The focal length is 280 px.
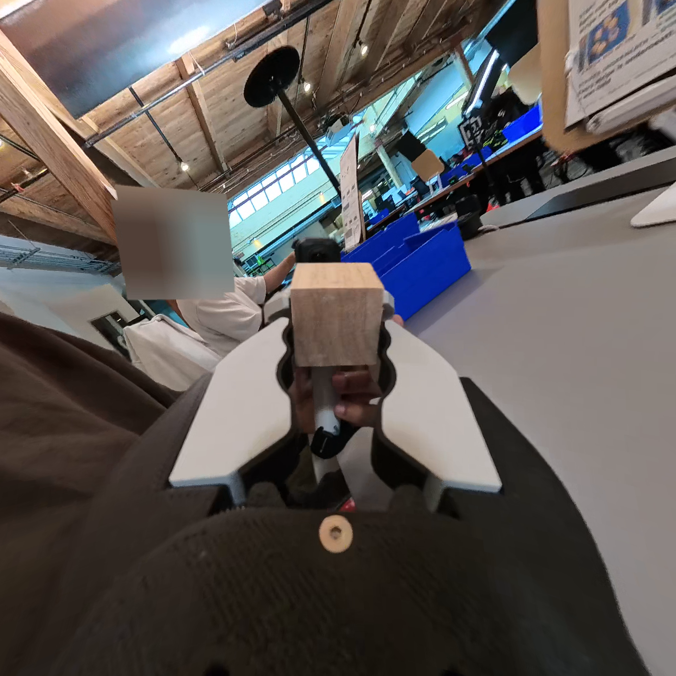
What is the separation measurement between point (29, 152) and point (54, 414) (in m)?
4.356

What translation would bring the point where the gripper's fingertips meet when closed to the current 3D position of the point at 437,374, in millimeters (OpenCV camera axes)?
(34, 19, -50)

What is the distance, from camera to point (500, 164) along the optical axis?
1.953 metres

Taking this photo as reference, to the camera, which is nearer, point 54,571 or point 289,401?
point 289,401

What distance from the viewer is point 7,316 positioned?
0.919ft

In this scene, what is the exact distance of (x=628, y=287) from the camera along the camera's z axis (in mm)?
282

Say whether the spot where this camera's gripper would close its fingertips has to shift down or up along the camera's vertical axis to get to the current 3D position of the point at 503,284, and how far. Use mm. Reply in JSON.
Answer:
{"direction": "up", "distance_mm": 76}

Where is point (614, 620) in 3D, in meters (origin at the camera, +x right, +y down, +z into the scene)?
(0.044, 0.045, 0.045)

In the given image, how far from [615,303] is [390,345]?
0.987 feet

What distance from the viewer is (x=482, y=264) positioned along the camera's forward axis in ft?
1.827

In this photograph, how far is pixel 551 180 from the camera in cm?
220.9

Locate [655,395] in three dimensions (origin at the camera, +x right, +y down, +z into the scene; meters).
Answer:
(0.211, 0.039, 0.189)

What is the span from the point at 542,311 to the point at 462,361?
10.8cm

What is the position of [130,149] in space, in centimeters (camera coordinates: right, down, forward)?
(-282.0, -255.3, 384.7)

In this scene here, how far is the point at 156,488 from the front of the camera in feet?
0.199

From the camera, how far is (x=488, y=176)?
2029mm

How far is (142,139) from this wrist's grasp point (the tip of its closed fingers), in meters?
5.239

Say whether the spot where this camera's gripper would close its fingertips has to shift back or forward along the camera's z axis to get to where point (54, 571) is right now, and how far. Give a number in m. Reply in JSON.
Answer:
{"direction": "forward", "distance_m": 0.025}

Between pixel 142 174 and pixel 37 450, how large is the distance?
5136 millimetres

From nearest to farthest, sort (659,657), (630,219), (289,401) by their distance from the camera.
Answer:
(289,401)
(659,657)
(630,219)

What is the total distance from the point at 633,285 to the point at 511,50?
2.105 m

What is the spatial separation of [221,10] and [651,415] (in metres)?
2.870

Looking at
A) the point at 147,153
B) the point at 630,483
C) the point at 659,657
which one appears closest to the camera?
the point at 659,657

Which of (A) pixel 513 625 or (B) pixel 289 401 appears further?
(B) pixel 289 401

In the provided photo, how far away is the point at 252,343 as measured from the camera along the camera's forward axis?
10.8 cm

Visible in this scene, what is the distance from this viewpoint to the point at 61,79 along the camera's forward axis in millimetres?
1699

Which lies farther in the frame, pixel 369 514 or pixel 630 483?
pixel 630 483
